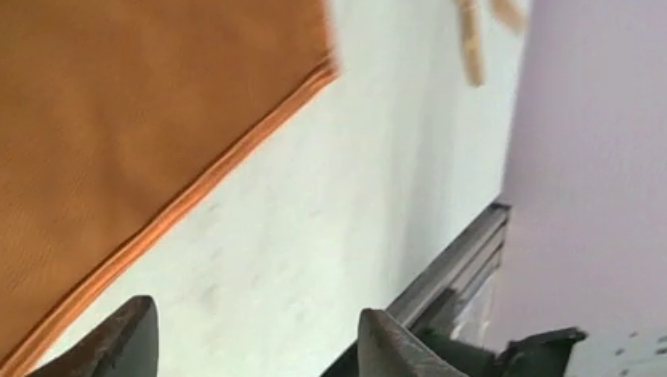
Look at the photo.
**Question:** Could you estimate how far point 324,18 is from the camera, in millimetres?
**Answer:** about 325 millimetres

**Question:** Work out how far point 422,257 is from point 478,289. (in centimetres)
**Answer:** about 22.7 centimetres

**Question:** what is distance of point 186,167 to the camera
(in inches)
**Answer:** about 9.9 inches

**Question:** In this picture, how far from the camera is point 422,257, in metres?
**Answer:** about 0.571 metres

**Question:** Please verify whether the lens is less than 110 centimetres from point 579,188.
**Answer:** yep

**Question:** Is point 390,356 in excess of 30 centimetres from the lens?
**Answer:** nope

